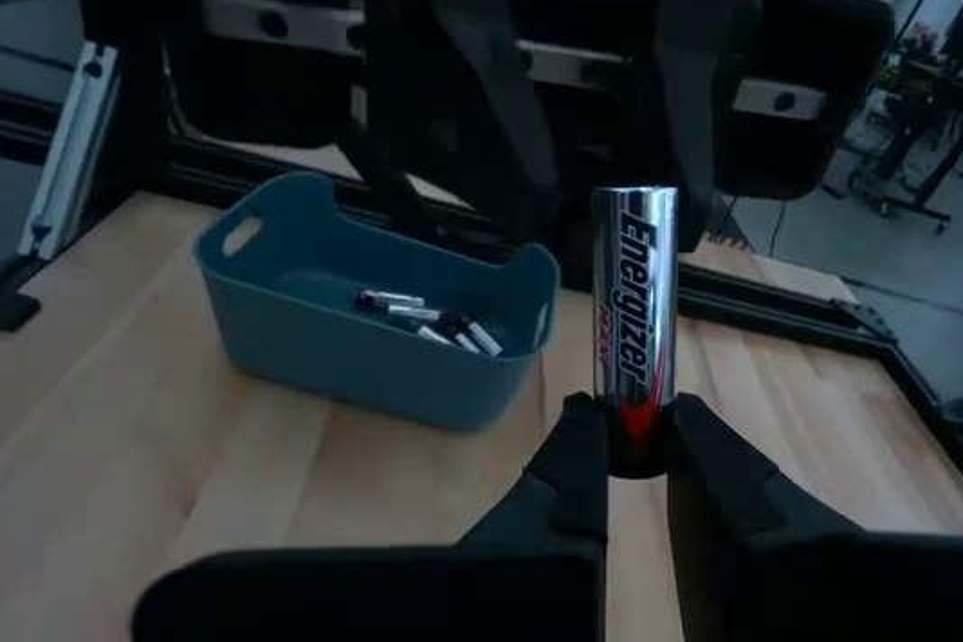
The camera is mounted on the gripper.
<question>Relative to the teal bin located at [303, 343], is steering to the left a move toward or away from it?</question>
<answer>Toward.</answer>
<question>Would the NumPy slice img[:, img.shape[1] // 2:] include the part of the teal bin located at [303, 343]?</question>
<answer>No.</answer>
